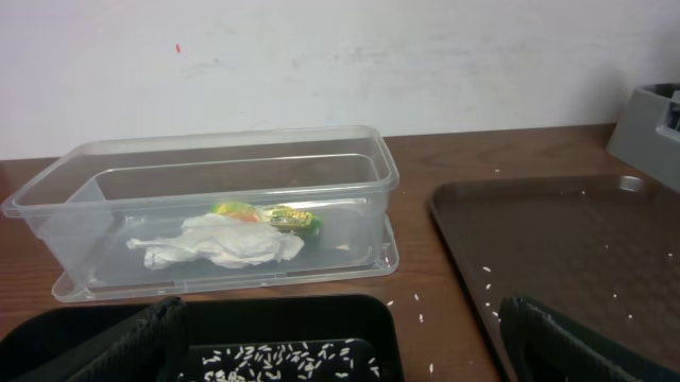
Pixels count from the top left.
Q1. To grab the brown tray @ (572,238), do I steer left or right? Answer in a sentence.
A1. Relative to the gripper, the brown tray @ (572,238) is on the right.

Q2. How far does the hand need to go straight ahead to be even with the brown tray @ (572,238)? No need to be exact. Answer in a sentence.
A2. The forward distance from the fingertips along the approach axis to the brown tray @ (572,238) is 23cm.

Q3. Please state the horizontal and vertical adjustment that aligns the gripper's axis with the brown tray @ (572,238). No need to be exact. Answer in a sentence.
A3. In the tool frame, pointing the fingers straight at the brown tray @ (572,238) calls for a shift of 24cm right and 13cm down.

